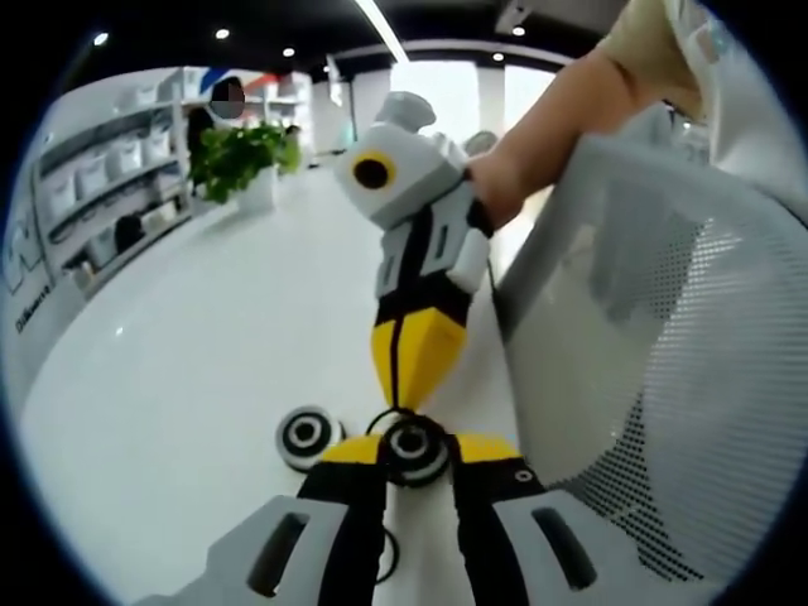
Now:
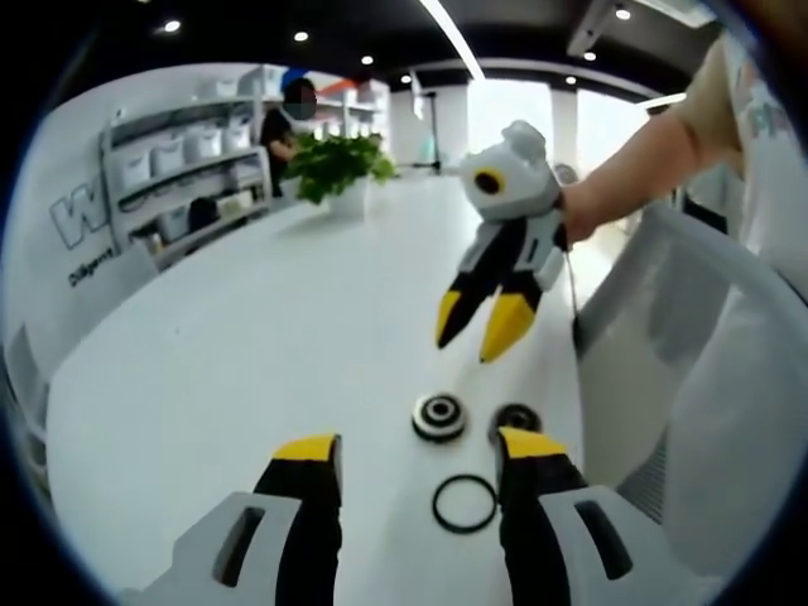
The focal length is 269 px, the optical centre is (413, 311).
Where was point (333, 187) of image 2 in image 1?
[237, 182]
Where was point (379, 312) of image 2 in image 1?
[263, 311]
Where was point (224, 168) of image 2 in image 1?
[147, 181]
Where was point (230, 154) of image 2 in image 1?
[151, 165]
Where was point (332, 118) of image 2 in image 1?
[253, 114]
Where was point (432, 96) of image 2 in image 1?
[350, 81]
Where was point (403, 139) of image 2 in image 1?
[324, 129]
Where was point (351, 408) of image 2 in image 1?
[227, 432]
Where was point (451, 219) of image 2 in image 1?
hidden
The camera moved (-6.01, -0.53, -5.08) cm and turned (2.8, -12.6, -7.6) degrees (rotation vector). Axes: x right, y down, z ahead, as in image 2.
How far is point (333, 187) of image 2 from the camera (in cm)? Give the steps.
Match in image 1: (237, 182)
Lens distortion: too large to triangulate
Depth by eye ≈ 72.1 cm
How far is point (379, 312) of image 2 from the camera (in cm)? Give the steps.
Match in image 1: (263, 311)
Lens distortion: too large to triangulate
Depth by eye ≈ 35.0 cm
